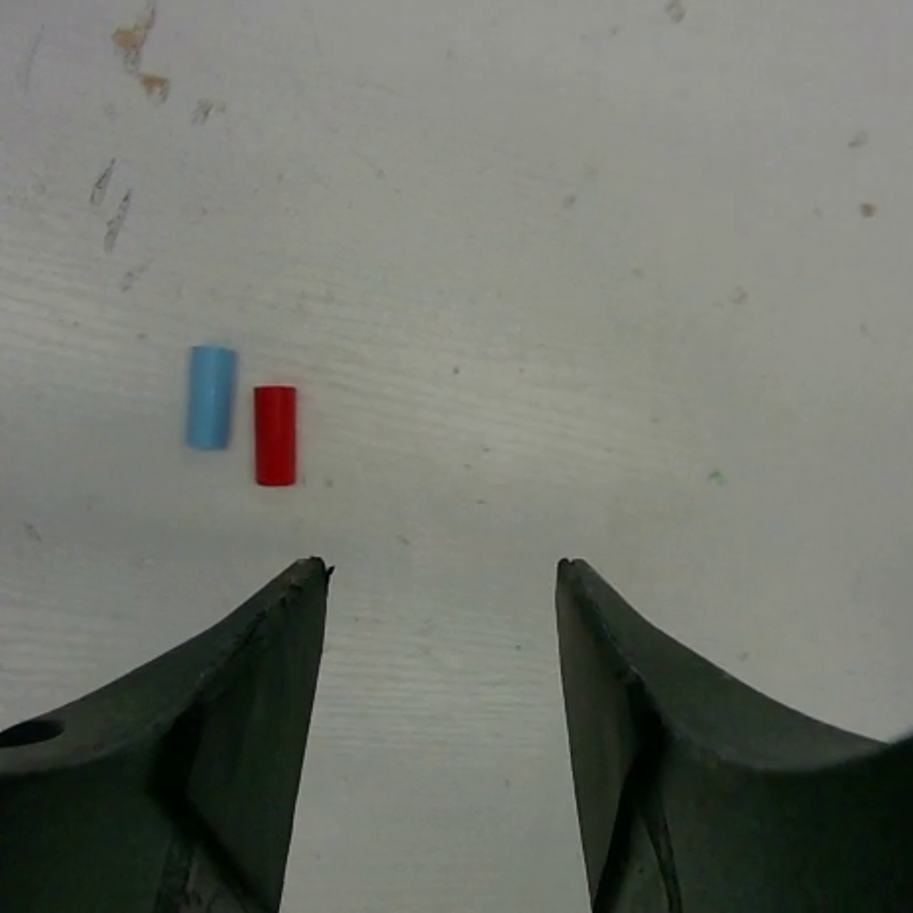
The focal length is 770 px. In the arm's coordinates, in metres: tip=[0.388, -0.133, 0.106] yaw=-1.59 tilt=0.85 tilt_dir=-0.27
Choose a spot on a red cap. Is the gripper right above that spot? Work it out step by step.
Red cap: pixel (274, 400)
Spot straight below the gripper: (380, 513)
Offset right in the picture ≈ -0.033 m
Offset up in the picture ≈ 0.036 m
Picture right, in the arm's axes = (cos(yaw), sin(yaw)) = (cos(-1.59), sin(-1.59)) = (-0.019, -1.000)
Picture up, in the arm's axes = (-sin(yaw), cos(yaw)) = (1.000, -0.019)
Move = offset right · picture right + offset up · picture up = -0.033 · (-0.019, -1.000) + 0.036 · (1.000, -0.019) = (0.037, 0.032) m
Goal = tip + move = (0.388, -0.133) + (0.037, 0.032) = (0.425, -0.101) m
Length of the move = √(0.037² + 0.032²) = 0.049 m
Lined up (within 0.02 m)? 0.049 ≥ 0.02, so no
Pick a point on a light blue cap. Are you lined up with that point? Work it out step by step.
Light blue cap: pixel (213, 363)
Spot straight below the gripper: (380, 513)
Offset right in the picture ≈ -0.050 m
Offset up in the picture ≈ 0.047 m
Picture right, in the arm's axes = (cos(yaw), sin(yaw)) = (cos(-1.59), sin(-1.59)) = (-0.019, -1.000)
Picture up, in the arm's axes = (-sin(yaw), cos(yaw)) = (1.000, -0.019)
Move = offset right · picture right + offset up · picture up = -0.050 · (-0.019, -1.000) + 0.047 · (1.000, -0.019) = (0.048, 0.049) m
Goal = tip + move = (0.388, -0.133) + (0.048, 0.049) = (0.436, -0.084) m
Length of the move = √(0.048² + 0.049²) = 0.069 m
Lined up (within 0.02 m)? 0.069 ≥ 0.02, so no
